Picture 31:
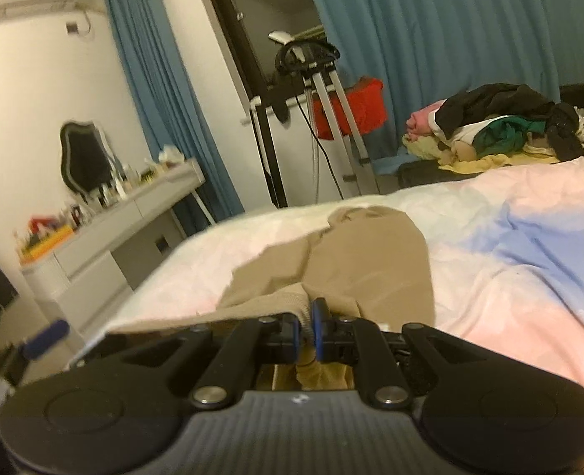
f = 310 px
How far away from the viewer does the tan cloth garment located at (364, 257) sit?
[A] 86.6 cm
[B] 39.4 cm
B
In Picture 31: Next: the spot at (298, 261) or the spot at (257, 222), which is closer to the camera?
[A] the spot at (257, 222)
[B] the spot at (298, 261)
B
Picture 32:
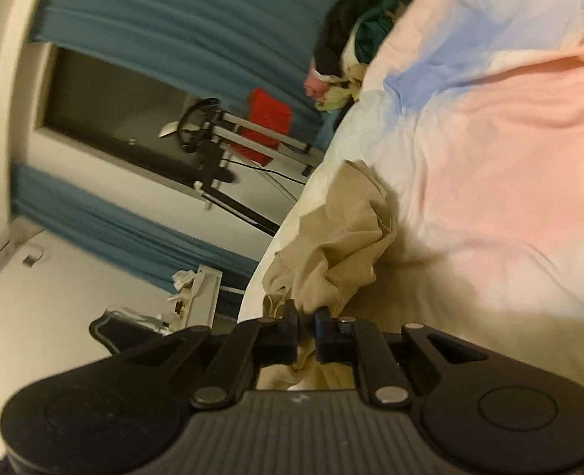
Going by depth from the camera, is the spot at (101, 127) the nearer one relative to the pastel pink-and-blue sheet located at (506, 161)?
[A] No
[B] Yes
A
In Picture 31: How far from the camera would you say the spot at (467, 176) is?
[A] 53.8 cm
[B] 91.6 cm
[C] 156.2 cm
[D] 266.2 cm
B
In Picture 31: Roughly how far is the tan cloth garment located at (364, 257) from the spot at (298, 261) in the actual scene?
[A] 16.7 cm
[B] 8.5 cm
B
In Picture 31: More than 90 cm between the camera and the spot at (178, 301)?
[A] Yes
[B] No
B
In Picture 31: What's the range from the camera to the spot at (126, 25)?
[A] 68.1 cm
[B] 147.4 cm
B
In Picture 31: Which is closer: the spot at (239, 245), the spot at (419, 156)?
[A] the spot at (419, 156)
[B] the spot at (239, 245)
B
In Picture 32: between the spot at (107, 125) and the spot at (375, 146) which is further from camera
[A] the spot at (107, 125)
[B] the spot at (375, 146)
A
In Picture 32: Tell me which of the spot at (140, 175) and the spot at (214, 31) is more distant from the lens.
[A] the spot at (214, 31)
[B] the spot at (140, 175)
B
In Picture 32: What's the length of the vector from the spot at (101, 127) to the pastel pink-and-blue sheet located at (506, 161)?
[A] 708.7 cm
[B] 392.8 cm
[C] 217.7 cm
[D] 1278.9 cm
C
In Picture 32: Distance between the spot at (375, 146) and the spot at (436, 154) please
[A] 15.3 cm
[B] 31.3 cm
A
